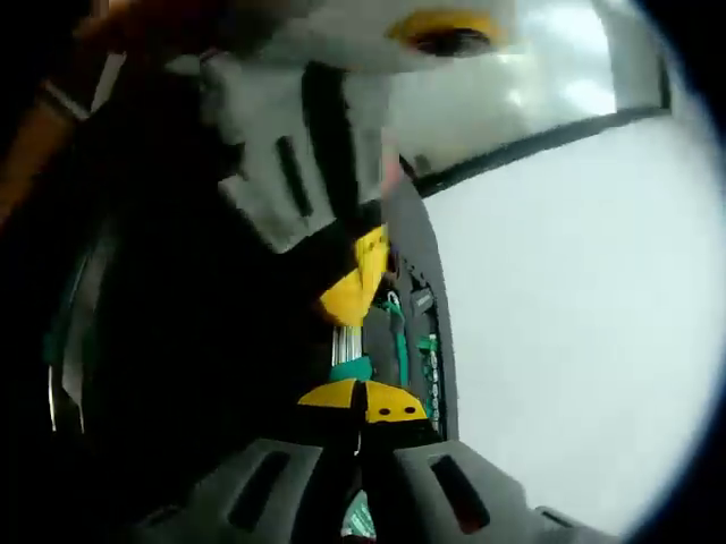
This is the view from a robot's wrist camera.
The range from the camera to the spot at (393, 275) is 9 inches.
Of the two, the spot at (479, 118) and the spot at (528, 342), the farther is the spot at (479, 118).
The spot at (322, 368) has a depth from the camera of 5 inches.
The distance from the camera to the spot at (376, 406) is 3 inches.
